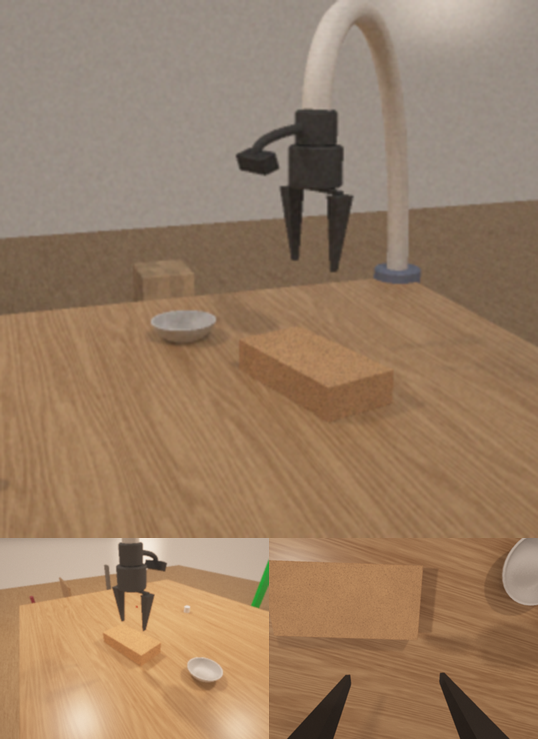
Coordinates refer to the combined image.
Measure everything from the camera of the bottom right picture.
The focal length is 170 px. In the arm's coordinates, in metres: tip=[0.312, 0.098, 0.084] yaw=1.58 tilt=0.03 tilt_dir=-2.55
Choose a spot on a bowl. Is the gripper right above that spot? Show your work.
Bowl: at (523, 570)
Spot straight below the gripper: (395, 631)
Offset right in the image ≈ 0.195 m
Offset up in the image ≈ 0.096 m
Image right, in the arm's axes = (cos(yaw), sin(yaw)) = (cos(1.58), sin(1.58)) = (-0.009, 1.000)
Image up, in the arm's axes = (-sin(yaw), cos(yaw)) = (-1.000, -0.009)
Move = offset right · image right + offset up · image up = 0.195 · (-0.009, 1.000) + 0.096 · (-1.000, -0.009) = (-0.098, 0.194) m
Goal = tip + move = (0.312, 0.098) + (-0.098, 0.194) = (0.214, 0.292) m
Length of the move = √((-0.098)² + 0.194²) = 0.217 m
Lined up (within 0.02 m)? 0.217 ≥ 0.02, so no
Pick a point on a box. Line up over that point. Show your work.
Box: at (343, 599)
Spot straight below the gripper: (395, 631)
Offset right in the image ≈ -0.070 m
Offset up in the image ≈ 0.062 m
Image right, in the arm's axes = (cos(yaw), sin(yaw)) = (cos(1.58), sin(1.58)) = (-0.009, 1.000)
Image up, in the arm's axes = (-sin(yaw), cos(yaw)) = (-1.000, -0.009)
Move = offset right · image right + offset up · image up = -0.070 · (-0.009, 1.000) + 0.062 · (-1.000, -0.009) = (-0.061, -0.071) m
Goal = tip + move = (0.312, 0.098) + (-0.061, -0.071) = (0.251, 0.027) m
Length of the move = √((-0.061)² + (-0.071)²) = 0.094 m
Lined up before the move (within 0.02 m)? 0.094 ≥ 0.02, so no
